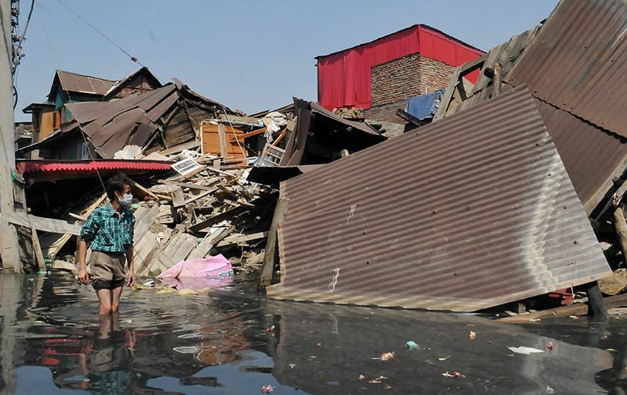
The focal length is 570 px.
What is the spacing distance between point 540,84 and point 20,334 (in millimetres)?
7238

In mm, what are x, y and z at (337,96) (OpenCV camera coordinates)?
(1244, -5185, 29504)

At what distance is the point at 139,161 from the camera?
16.7m

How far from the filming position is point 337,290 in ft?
23.6

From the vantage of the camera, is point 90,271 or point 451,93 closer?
point 90,271

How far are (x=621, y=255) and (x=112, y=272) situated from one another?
6510 mm

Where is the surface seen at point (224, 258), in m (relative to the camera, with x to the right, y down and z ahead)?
(-1.75, 1.20, 11.25)

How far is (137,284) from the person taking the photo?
9.97 m

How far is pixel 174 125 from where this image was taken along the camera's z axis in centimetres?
2359

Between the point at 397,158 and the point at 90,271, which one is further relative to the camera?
the point at 397,158

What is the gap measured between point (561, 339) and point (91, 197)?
1347cm

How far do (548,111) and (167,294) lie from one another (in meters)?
6.01

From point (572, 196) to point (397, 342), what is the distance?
9.20ft

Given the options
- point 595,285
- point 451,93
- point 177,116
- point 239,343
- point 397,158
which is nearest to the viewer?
point 239,343

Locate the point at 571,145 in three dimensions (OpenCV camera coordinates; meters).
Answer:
(3.40, -0.69, 7.55)

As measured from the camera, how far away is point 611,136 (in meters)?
7.30

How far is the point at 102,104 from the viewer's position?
25.2 m

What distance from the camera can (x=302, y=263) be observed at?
7.59 m

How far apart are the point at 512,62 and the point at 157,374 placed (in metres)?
7.09

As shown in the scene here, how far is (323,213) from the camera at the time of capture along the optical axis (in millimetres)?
7782

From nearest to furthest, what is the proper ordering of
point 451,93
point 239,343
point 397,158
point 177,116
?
point 239,343 → point 397,158 → point 451,93 → point 177,116

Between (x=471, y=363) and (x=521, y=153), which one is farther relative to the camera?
(x=521, y=153)

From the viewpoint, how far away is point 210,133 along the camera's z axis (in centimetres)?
2167
